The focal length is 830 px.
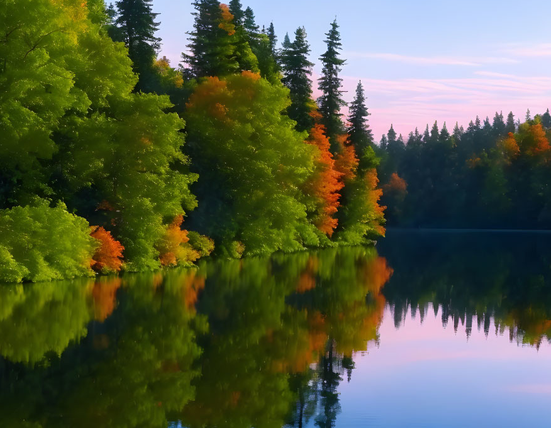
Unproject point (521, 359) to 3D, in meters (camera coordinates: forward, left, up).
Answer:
(17.07, -5.08, -3.01)

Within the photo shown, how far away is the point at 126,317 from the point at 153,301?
4.17 metres

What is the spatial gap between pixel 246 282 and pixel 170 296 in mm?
6301

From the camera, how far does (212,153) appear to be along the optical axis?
165 feet

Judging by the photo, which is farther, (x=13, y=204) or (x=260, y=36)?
(x=260, y=36)

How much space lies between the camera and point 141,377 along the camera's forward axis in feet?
45.2

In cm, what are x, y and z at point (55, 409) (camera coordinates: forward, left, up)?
(1139, 304, -270)

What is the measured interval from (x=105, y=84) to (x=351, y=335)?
21.9m

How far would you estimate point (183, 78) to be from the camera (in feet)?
233

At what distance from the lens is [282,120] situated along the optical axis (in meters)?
55.5

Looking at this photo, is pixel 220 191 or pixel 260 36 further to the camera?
pixel 260 36

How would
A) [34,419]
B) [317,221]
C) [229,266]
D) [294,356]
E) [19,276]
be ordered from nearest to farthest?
[34,419] → [294,356] → [19,276] → [229,266] → [317,221]

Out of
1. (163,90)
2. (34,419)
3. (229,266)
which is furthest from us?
(163,90)

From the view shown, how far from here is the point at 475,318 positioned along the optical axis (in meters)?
23.8

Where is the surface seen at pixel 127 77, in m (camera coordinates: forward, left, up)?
(38.66, 6.87, 6.33)

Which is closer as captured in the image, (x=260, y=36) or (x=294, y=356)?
(x=294, y=356)

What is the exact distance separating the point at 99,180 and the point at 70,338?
21184 mm

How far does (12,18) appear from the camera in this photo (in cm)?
3015

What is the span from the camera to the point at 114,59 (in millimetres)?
37769

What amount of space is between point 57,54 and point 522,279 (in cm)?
2261

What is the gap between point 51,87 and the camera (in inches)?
1288

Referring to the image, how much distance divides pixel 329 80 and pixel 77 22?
4371cm

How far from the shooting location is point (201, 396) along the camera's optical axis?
494 inches
